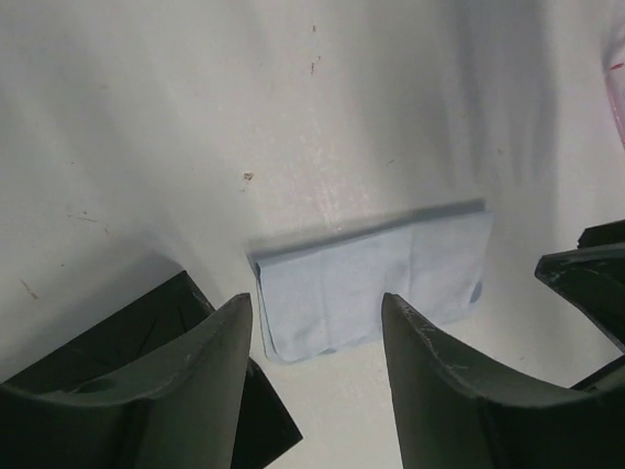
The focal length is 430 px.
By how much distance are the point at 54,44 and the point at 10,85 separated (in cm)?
2.2

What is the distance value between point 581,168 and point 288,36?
0.202 metres

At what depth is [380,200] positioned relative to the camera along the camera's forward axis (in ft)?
0.737

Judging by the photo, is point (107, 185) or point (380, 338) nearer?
point (107, 185)

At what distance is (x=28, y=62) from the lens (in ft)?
0.521

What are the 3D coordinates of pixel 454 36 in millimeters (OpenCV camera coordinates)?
(70, -98, 212)

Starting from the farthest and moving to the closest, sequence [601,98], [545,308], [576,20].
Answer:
[545,308] → [601,98] → [576,20]

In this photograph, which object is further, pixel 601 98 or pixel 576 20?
pixel 601 98

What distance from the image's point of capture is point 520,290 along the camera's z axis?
0.915ft

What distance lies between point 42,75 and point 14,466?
163 millimetres

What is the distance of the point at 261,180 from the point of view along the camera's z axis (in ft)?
0.657

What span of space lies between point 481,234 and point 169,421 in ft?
0.731

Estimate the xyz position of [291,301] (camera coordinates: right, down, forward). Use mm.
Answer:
(-11, 35, 223)

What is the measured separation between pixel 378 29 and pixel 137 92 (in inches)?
4.34

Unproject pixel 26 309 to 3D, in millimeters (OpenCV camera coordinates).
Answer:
(-121, 32, 182)

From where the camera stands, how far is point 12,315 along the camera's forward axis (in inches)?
7.12

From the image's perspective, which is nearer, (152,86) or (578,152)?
(152,86)

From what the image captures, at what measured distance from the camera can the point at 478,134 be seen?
23.3 centimetres

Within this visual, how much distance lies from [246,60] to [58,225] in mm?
104

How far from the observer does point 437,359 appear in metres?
0.087

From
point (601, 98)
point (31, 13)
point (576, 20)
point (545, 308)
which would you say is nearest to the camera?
point (31, 13)

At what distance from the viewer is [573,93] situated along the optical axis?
0.812ft

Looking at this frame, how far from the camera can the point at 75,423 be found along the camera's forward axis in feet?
0.152
